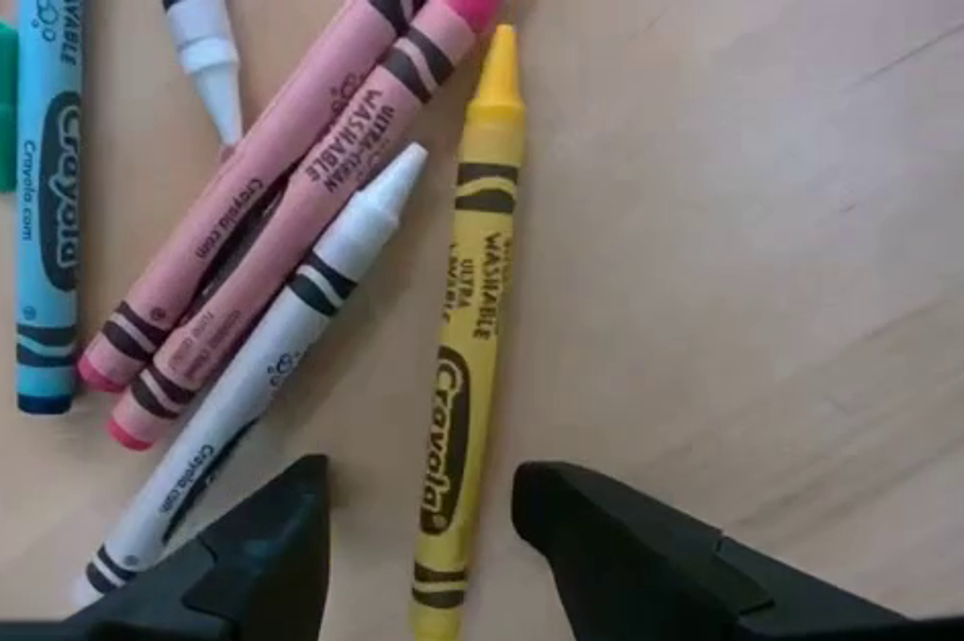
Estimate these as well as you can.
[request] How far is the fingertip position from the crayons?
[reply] About 0.043 m.
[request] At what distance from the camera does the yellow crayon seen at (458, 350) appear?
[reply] About 0.090 m.
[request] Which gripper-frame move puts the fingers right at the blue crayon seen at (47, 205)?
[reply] 0.056 m left / 0.046 m up / 0.005 m back.
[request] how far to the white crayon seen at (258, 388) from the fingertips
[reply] About 0.037 m.
